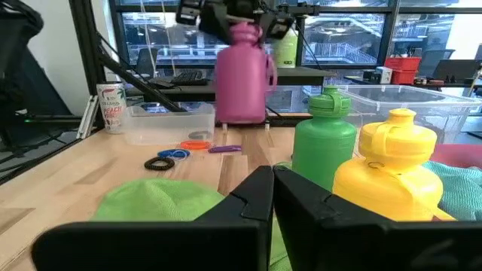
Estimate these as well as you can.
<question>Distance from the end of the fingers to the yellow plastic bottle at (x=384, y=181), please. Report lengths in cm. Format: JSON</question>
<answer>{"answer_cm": 11.1}</answer>
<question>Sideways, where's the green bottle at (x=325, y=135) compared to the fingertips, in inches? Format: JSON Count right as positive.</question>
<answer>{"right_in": 3.4}</answer>
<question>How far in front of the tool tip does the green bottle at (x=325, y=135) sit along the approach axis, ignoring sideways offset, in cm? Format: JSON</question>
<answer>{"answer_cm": 17.4}</answer>
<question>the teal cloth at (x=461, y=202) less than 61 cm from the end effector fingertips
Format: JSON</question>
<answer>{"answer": true}</answer>
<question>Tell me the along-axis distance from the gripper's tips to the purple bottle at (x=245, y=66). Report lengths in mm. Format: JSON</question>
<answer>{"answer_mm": 275}</answer>
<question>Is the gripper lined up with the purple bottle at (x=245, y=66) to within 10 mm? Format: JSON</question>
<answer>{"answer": false}</answer>
